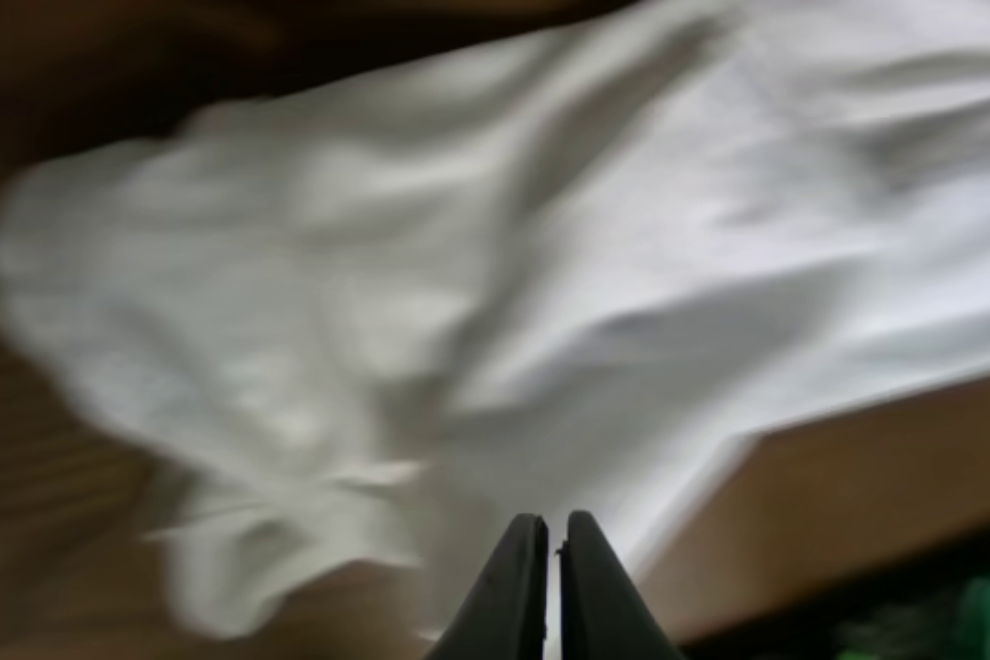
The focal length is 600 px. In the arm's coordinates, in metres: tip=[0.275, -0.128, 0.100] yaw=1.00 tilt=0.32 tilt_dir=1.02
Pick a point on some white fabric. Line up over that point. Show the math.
White fabric: pixel (453, 299)
Going straight down, the gripper lands at: (432, 298)
Gap right in the picture ≈ 0.006 m
Gap up in the picture ≈ -0.001 m
Picture right, in the arm's axes = (cos(yaw), sin(yaw)) = (cos(1.00), sin(1.00)) = (0.540, 0.841)
Picture up, in the arm's axes = (-sin(yaw), cos(yaw)) = (-0.841, 0.540)
Move = gap right × picture right + gap up × picture up = 0.006 × (0.540, 0.841) + (-0.001) × (-0.841, 0.540) = (0.004, 0.005) m
Target = tip + move = (0.275, -0.128) + (0.004, 0.005) = (0.279, -0.123) m
Distance to move = √(0.004² + 0.005²) = 0.006 m
Already lined up (within 0.02 m)? 0.006 < 0.02, so yes
